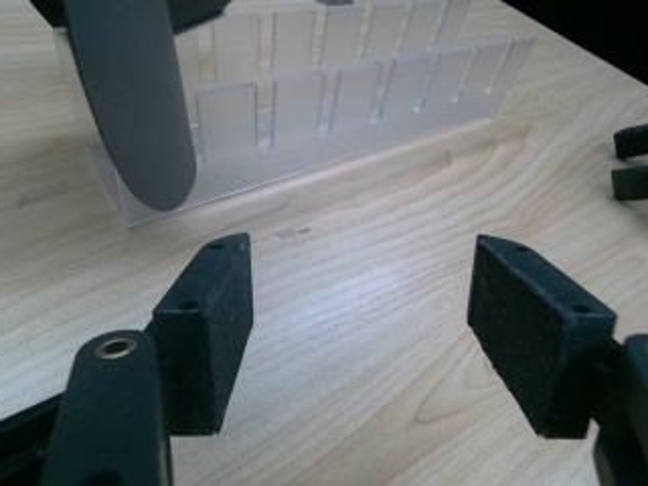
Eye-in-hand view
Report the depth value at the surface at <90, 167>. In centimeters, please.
30 cm.
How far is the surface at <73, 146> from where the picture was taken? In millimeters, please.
309 mm.
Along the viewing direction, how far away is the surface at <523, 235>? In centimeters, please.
34 cm.
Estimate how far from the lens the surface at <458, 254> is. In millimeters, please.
310 mm.
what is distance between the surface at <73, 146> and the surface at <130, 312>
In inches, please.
6 in.
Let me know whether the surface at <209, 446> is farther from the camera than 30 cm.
No.
